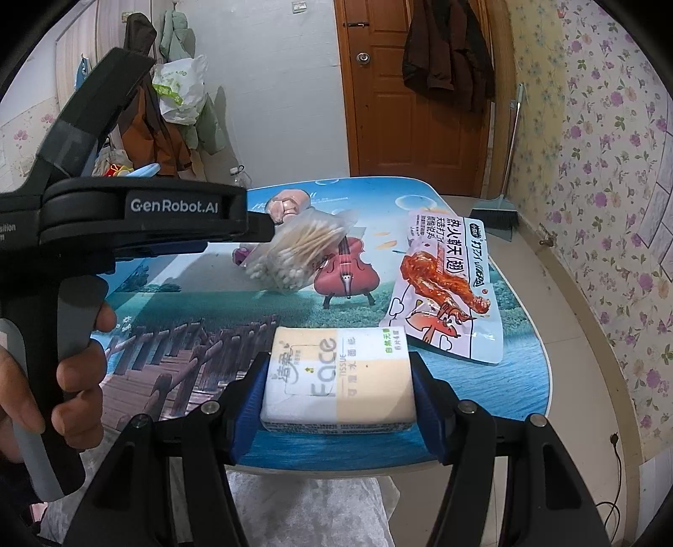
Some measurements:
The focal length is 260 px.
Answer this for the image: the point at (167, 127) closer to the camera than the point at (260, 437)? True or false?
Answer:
False
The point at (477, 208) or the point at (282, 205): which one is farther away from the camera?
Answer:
It's the point at (477, 208).
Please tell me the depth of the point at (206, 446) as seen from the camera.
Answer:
It's 5.6 cm away.
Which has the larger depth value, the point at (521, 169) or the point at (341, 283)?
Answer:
It's the point at (521, 169).
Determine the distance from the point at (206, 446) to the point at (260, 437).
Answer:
Somewhere around 5.3 cm.
